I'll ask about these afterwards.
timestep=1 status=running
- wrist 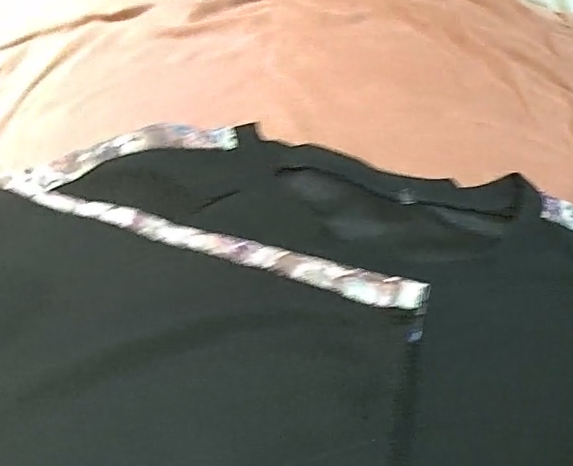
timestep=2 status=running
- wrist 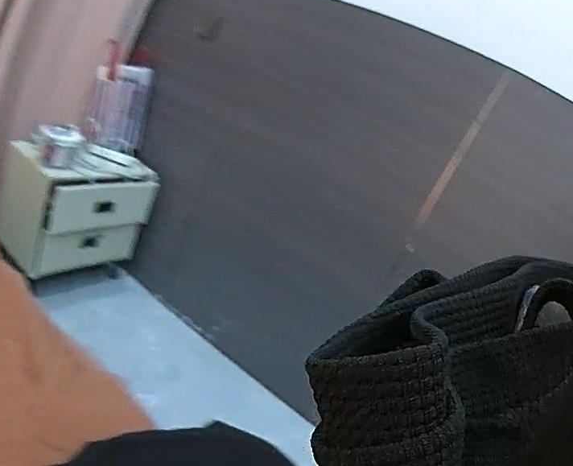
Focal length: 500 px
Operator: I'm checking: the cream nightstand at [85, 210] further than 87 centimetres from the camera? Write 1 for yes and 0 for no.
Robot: 1
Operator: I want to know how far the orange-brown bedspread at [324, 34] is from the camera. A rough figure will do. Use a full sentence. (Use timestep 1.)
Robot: The distance from the camera to the orange-brown bedspread at [324, 34] is 44 centimetres.
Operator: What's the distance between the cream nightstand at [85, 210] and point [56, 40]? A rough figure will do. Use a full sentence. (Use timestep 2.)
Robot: The direct distance between the cream nightstand at [85, 210] and point [56, 40] works out to 56 centimetres.
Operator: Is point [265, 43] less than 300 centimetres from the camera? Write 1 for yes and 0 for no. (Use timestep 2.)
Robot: 1
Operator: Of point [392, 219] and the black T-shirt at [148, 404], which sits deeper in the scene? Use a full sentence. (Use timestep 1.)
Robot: Given point [392, 219] and the black T-shirt at [148, 404], the farther one from the lens is point [392, 219].
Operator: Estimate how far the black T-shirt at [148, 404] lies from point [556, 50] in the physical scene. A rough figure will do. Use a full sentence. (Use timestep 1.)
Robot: The real-world distance between point [556, 50] and the black T-shirt at [148, 404] is approximately 61 centimetres.
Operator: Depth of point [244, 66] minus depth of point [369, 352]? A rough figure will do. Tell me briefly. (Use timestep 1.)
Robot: The range offset of point [244, 66] beyond point [369, 352] is 17 centimetres.
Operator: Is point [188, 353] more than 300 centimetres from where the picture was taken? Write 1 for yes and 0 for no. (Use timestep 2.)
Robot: 0
